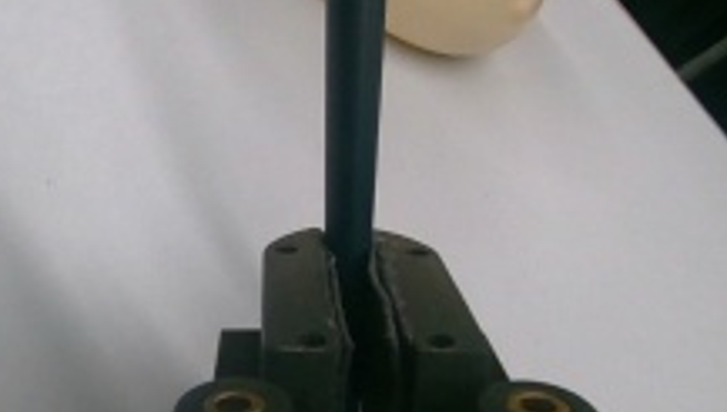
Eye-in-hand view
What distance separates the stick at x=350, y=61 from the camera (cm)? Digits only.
8
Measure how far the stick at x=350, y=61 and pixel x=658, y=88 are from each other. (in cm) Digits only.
30
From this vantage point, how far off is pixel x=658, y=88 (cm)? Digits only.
35
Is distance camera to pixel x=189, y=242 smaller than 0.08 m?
no
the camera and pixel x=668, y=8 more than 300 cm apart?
no
